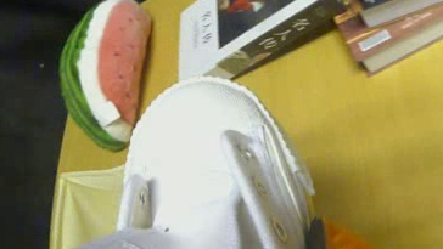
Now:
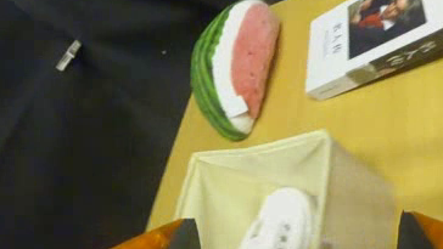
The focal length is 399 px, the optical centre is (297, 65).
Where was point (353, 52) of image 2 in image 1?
[223, 40]
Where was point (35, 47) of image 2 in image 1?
out of view
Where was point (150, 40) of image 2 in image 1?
[24, 53]
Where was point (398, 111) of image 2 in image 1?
[279, 97]
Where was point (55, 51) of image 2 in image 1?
out of view
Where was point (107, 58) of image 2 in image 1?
out of view
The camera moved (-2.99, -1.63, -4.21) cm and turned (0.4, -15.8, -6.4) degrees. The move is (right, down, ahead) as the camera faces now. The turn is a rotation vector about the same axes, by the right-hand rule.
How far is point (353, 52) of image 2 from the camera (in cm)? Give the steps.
Same point in image 1: (223, 40)
Lens distortion: too large to triangulate
Depth by eye ≈ 56.2 cm
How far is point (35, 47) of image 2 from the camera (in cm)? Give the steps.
Same point in image 1: out of view, so can't triangulate
Depth by eye ≈ 95.8 cm
